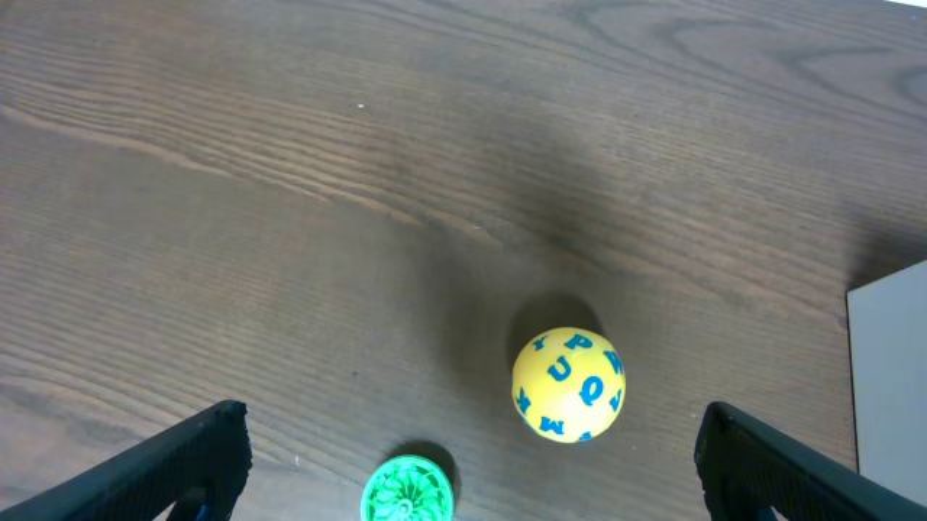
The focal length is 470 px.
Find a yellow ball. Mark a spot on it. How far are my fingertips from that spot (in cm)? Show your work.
Where the fingertips would meet: at (462, 428), depth ≈ 9.5 cm
Yellow ball: at (568, 374), depth ≈ 24.9 cm
Forward = object depth - fingertip depth = 24.9 - 9.5 = 15.4 cm
Right of the fingertips ≈ 5.5 cm
Down from the fingertips ≈ 2.6 cm
Straight-line distance = √(forward² + right² + down²) = √(15.4² + 5.5² + 2.6²) = 16.6 cm
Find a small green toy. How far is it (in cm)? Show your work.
Location: (407, 491)
Opposite edges: (365, 488), (451, 488)
Span in pixels = 451 - 365 = 86 px
True span ≈ 4.8 cm
Depth = focal length · true span / span in pixels = 470 · 4.8 / 86 = 26.2 cm
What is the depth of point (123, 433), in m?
0.299
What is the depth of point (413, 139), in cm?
38.4
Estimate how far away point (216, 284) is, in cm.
33.7
